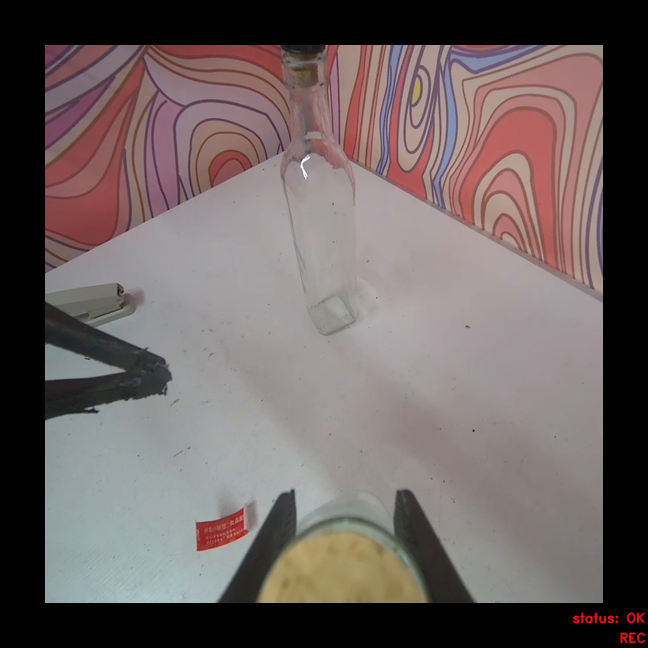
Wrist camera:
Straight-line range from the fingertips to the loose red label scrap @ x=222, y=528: 10.0 inches.
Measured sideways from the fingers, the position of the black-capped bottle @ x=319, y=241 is 1.2 inches left.
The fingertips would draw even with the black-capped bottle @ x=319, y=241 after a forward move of 9.3 inches.
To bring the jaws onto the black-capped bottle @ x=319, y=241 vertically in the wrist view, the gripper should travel 0.9 inches up.
